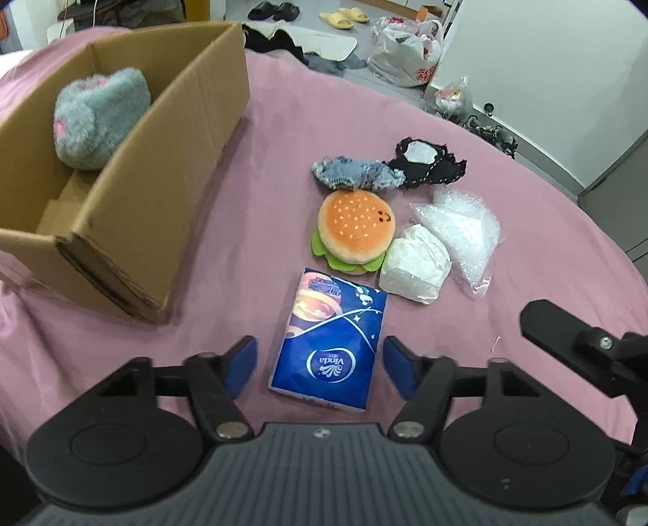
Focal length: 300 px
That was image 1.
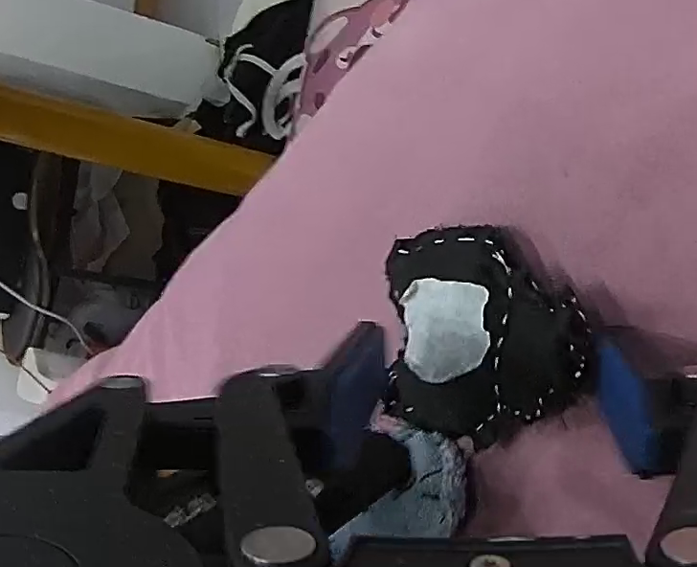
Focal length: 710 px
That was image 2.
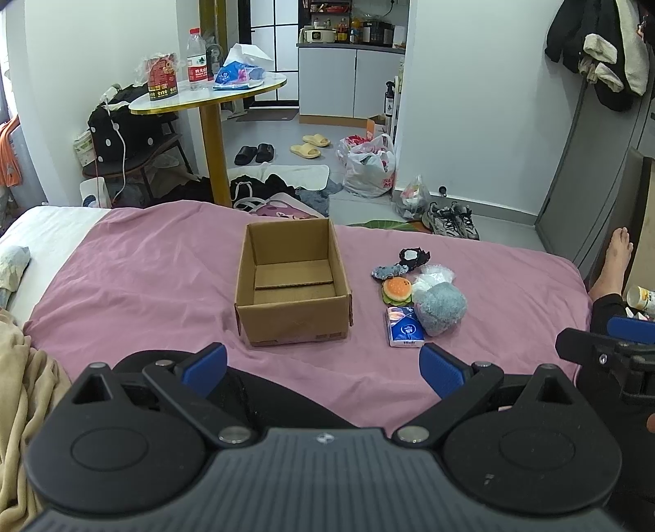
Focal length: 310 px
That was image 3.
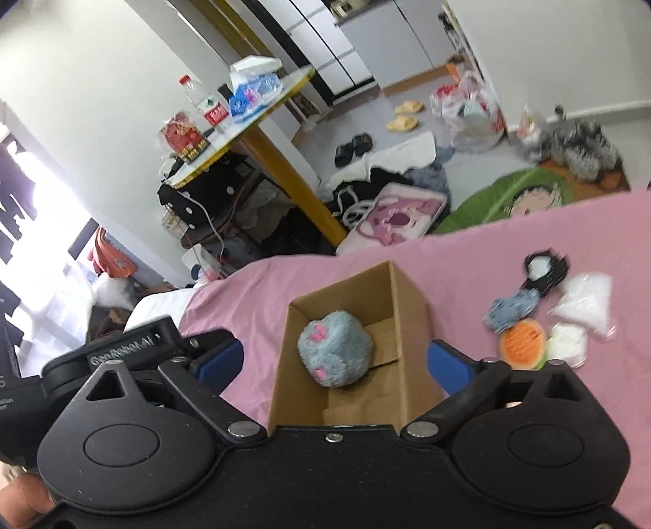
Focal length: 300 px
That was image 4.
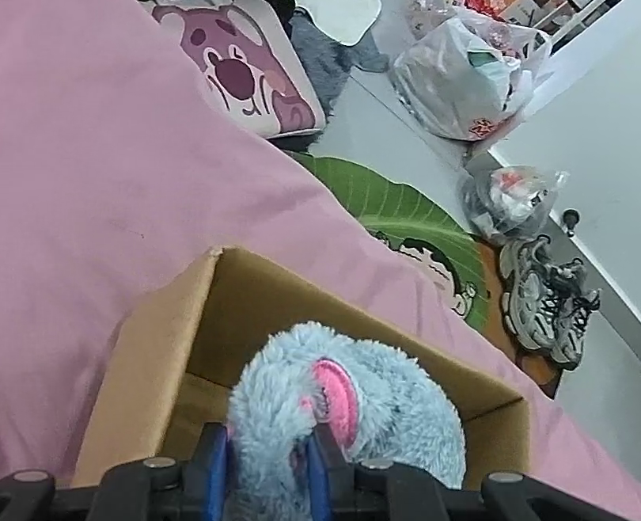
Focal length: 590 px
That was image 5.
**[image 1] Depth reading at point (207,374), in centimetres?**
8.4 centimeters

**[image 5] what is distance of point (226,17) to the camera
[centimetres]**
88.6 centimeters

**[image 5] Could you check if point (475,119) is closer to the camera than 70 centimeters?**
no

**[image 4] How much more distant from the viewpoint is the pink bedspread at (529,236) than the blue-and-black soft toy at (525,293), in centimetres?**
4.5 centimeters

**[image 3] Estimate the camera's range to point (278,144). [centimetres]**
205.2 centimeters

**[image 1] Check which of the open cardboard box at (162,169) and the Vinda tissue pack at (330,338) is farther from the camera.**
the Vinda tissue pack

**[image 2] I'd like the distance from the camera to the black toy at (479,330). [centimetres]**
14.3 centimeters

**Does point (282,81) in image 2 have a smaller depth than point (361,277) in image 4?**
no

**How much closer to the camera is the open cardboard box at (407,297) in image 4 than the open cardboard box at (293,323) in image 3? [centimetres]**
9.4 centimeters

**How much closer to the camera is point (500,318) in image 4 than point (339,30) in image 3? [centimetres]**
170.0 centimeters

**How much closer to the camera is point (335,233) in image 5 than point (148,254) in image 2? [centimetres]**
109.7 centimeters

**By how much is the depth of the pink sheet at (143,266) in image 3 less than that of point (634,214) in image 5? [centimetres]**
66.3 centimeters

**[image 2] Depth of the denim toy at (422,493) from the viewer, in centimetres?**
17.7 centimeters

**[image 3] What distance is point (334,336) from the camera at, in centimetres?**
42.7 centimeters

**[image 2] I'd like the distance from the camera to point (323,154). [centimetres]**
24.5 centimeters

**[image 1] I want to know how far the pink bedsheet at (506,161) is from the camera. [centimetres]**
25.7 centimeters

